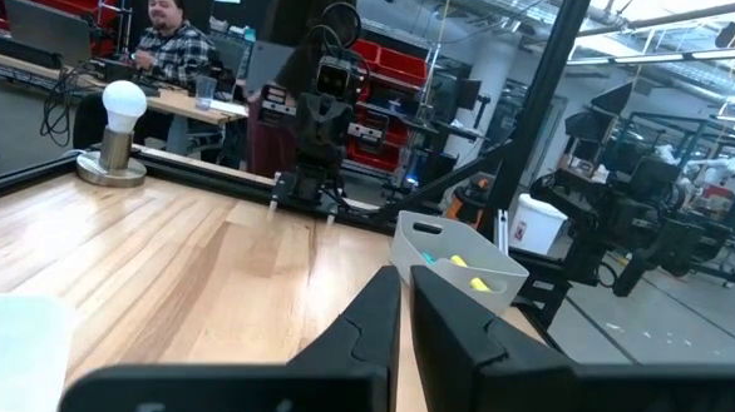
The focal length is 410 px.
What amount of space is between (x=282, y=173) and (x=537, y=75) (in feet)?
1.758

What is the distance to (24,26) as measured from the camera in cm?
188.4

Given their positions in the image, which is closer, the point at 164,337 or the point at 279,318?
the point at 164,337

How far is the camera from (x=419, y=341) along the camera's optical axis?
0.090m

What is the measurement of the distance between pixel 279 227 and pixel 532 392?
64.3 centimetres

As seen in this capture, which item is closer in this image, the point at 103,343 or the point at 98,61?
the point at 103,343

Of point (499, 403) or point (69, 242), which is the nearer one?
point (499, 403)

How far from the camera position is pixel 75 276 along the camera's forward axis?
39.7 centimetres

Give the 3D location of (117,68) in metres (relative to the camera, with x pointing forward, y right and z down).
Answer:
(1.898, -1.165, -0.642)

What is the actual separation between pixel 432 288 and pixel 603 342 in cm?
304.3

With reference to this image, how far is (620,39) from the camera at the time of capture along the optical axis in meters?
4.580

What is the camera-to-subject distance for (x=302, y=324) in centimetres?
43.2

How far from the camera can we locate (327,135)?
1.899 ft

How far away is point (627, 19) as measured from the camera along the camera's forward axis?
441.2cm

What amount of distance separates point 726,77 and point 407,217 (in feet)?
16.845

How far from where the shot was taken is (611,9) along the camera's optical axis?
4455mm

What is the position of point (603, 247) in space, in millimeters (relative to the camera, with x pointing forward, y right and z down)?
(851, 502, 88)
